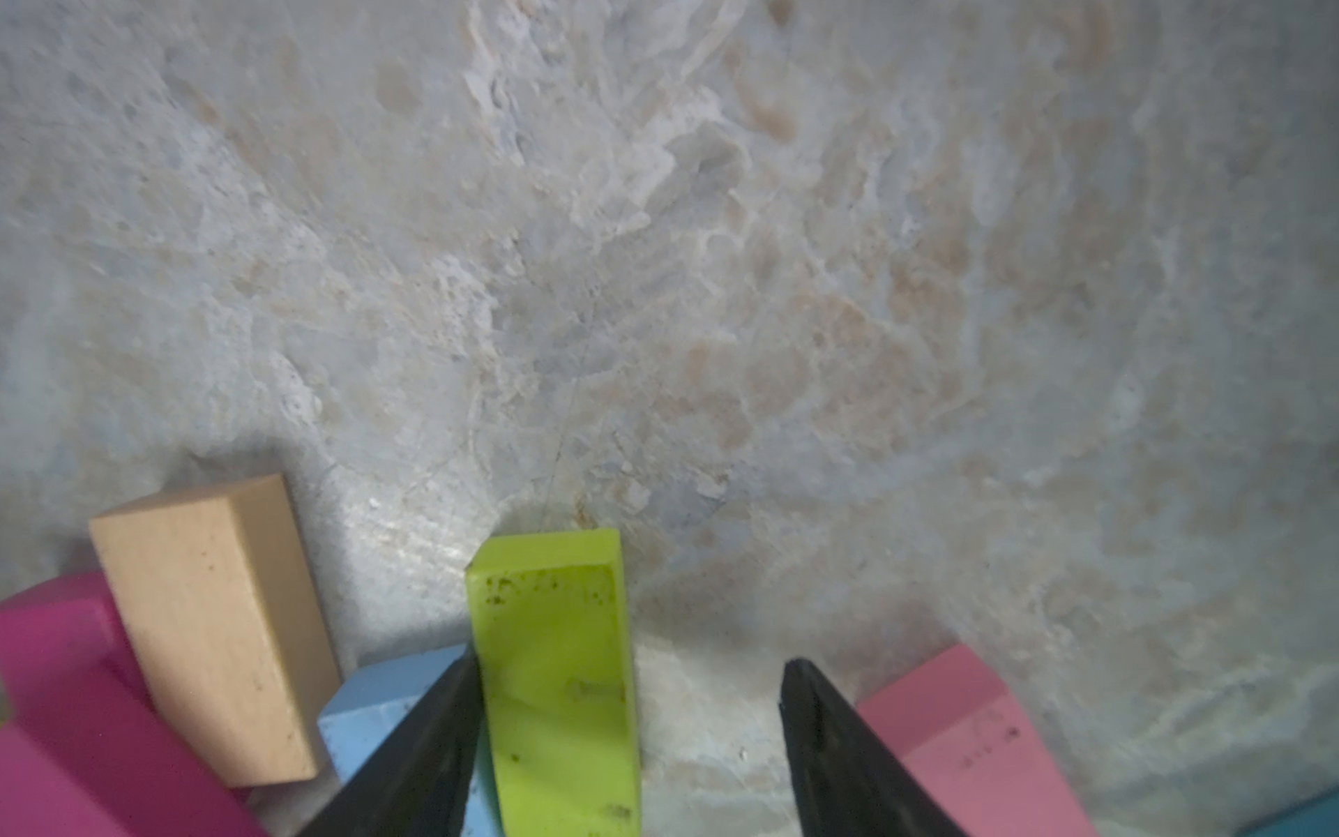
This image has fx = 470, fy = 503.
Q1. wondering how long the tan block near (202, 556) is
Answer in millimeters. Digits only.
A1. 64

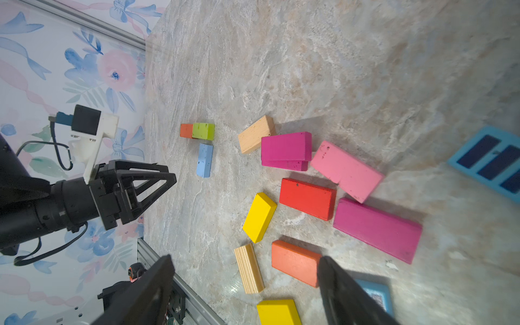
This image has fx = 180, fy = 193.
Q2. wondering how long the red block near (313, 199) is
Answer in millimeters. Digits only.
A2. 62

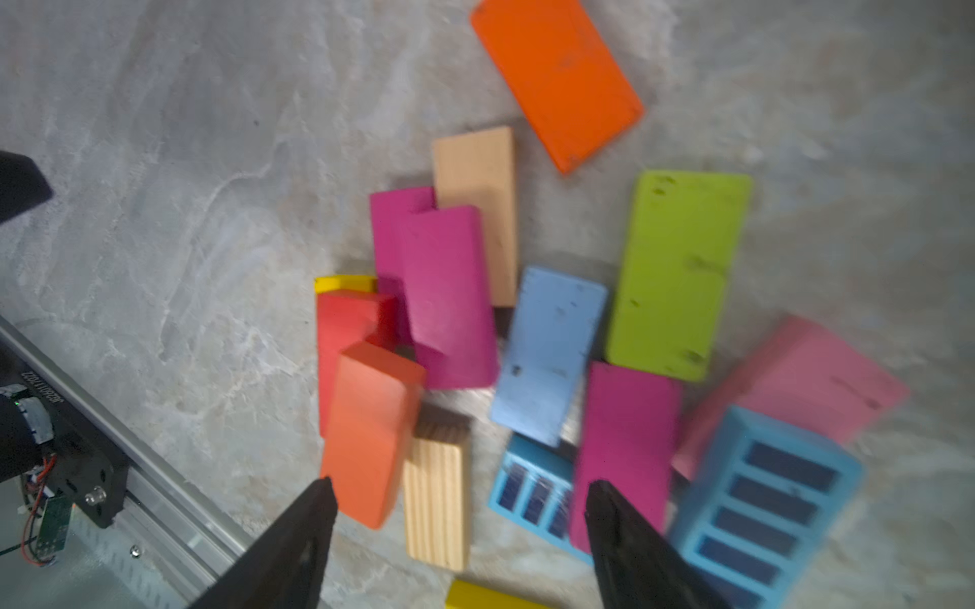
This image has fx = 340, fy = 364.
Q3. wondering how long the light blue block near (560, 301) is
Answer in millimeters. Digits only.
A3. 62

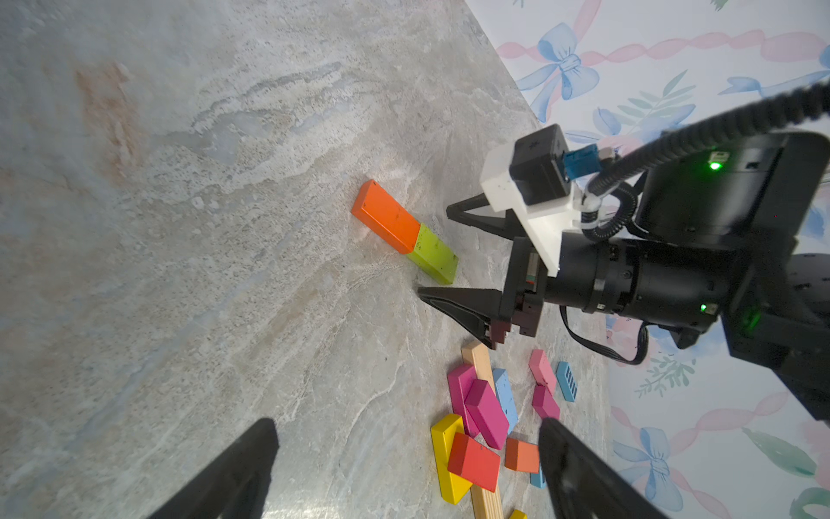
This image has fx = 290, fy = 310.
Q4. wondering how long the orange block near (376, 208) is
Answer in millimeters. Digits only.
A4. 64

